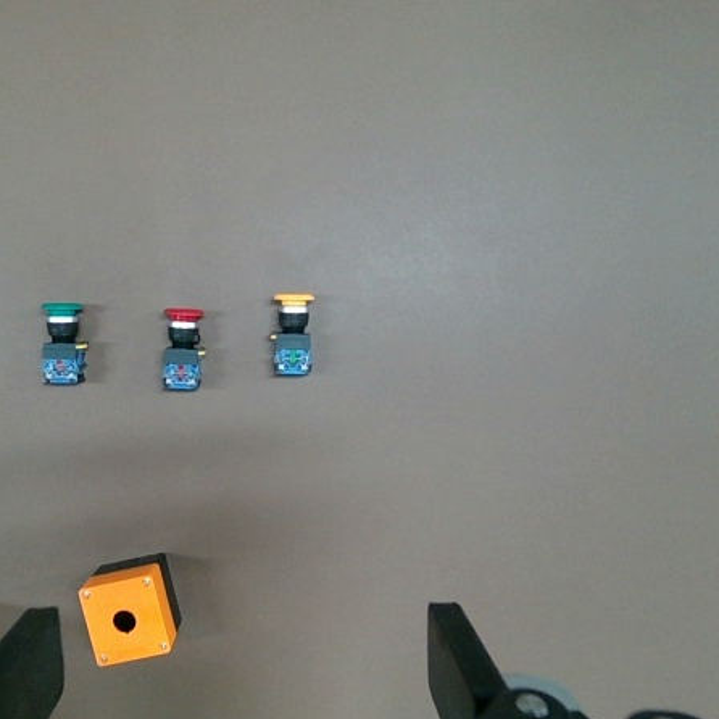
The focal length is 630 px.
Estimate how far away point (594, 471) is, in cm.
62.8
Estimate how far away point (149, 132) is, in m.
0.60
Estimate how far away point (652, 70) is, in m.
0.59
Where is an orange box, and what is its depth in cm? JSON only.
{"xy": [129, 605], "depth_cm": 58.3}
